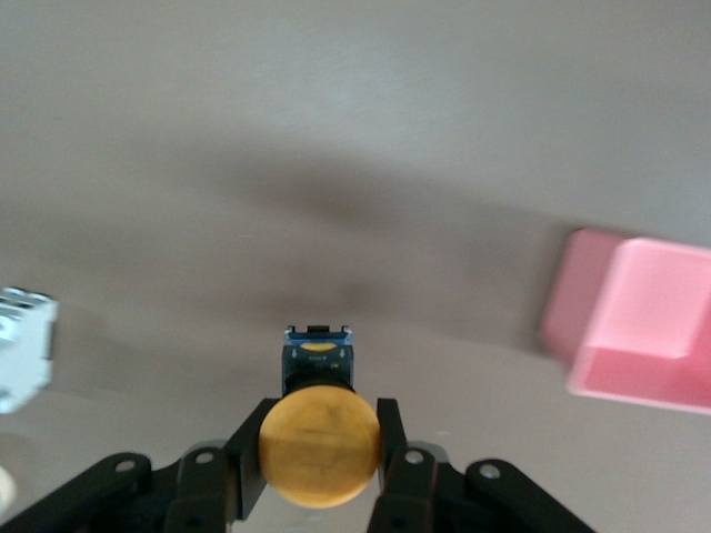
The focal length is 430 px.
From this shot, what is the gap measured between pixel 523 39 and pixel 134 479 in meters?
0.323

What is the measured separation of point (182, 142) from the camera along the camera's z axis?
0.976ft

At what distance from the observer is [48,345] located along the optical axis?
332mm

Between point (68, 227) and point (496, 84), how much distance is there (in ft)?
1.055

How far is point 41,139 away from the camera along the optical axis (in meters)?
0.293

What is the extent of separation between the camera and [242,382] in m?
0.352

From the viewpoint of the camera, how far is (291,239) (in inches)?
12.60

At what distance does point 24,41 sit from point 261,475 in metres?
0.315

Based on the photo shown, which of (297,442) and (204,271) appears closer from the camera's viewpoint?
(297,442)

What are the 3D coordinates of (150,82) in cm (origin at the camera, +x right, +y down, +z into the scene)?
(-13.9, -12.4, 28.5)

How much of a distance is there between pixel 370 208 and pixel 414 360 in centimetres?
13.1

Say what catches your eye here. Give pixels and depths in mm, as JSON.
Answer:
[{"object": "yellow button", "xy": [318, 432], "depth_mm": 131}]

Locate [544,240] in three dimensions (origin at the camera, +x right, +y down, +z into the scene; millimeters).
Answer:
(143, -21, 329)

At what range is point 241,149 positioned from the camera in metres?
0.300

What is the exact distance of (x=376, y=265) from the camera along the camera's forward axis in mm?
329

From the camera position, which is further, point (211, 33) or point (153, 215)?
point (153, 215)

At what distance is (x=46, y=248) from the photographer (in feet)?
1.029

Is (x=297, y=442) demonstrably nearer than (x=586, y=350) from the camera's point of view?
Yes
